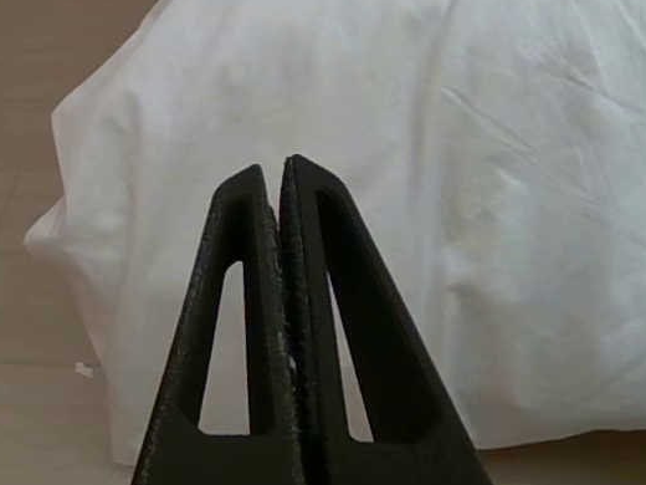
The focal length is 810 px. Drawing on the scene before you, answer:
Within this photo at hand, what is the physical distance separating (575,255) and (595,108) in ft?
0.334

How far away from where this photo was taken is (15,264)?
1079 mm

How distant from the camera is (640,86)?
21.97 inches

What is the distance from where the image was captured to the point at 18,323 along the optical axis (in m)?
1.002

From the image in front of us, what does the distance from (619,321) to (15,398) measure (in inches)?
26.09

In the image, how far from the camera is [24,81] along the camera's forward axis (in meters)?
1.404

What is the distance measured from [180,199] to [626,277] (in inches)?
12.47

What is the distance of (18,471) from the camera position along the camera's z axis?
0.860 metres

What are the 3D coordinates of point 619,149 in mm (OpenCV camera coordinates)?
(192, -62, 569)

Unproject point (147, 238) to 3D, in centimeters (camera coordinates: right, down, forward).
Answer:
(-13.3, -0.3, 59.4)

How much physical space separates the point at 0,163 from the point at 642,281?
984 millimetres

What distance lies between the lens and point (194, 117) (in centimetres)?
56.3

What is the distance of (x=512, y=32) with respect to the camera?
55.0 cm

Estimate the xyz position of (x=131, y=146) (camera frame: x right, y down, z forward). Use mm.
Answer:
(-139, -69, 569)

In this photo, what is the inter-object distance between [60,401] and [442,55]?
2.035 feet

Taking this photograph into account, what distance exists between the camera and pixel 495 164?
1.892 feet

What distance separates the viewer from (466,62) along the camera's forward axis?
1.823 ft

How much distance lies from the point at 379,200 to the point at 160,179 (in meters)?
0.157
